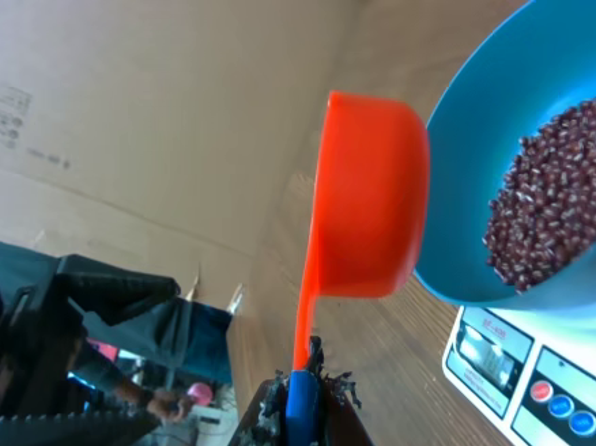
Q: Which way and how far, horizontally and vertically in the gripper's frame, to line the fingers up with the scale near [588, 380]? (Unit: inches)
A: 5.6 inches to the right, then 3.5 inches down.
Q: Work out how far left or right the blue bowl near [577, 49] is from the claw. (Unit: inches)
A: 5.6 inches to the right.
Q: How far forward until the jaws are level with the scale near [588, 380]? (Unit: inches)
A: 4.2 inches.
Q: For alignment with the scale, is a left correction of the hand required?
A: No.
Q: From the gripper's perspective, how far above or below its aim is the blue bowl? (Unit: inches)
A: 2.7 inches up.
